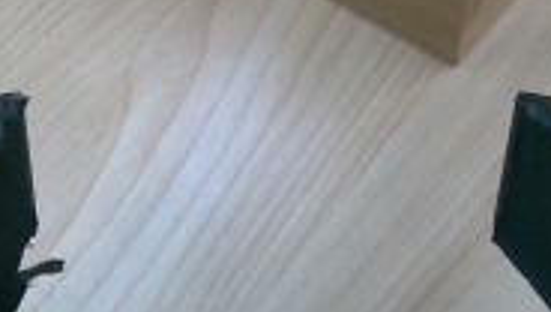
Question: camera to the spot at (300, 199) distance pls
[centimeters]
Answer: 18.1

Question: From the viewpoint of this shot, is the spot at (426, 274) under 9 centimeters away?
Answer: no

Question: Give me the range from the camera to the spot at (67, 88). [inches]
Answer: 8.3

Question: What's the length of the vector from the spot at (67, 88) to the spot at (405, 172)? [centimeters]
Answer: 11.1

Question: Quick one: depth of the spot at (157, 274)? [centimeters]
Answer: 17.7

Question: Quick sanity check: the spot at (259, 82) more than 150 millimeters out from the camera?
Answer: yes

